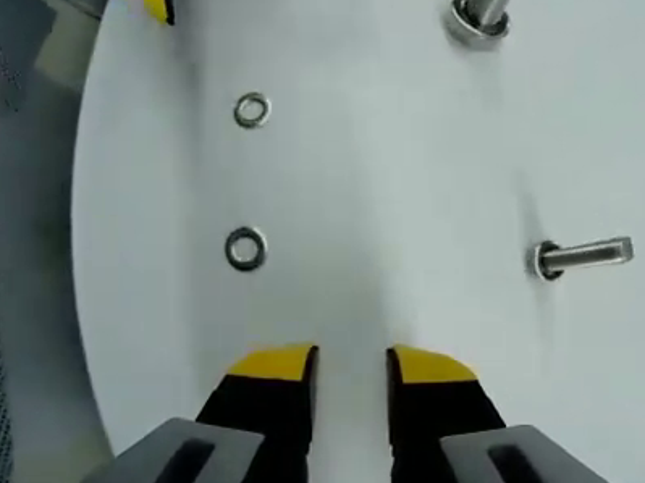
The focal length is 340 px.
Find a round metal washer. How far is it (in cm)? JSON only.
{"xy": [240, 236], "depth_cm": 14.5}
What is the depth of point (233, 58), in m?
0.168
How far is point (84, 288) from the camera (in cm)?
13.9
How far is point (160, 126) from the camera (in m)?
0.158
